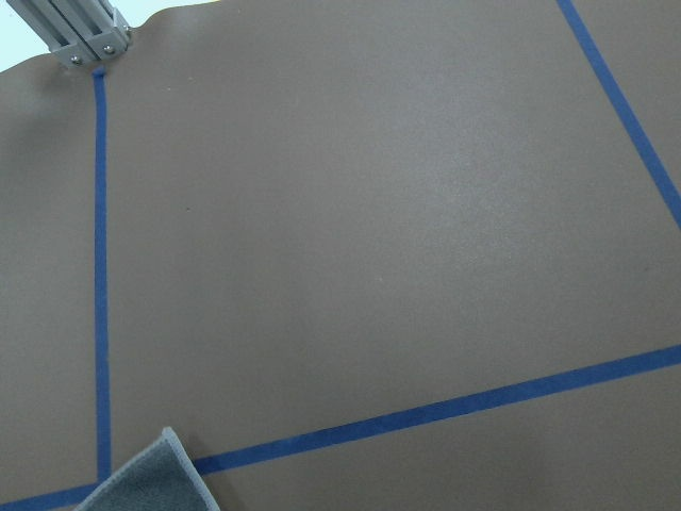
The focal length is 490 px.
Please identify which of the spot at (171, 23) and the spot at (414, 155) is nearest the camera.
The spot at (414, 155)
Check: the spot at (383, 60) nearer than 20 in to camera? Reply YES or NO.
YES
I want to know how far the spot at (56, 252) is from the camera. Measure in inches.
Approximately 15.3 in
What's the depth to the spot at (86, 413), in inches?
Approximately 13.1 in
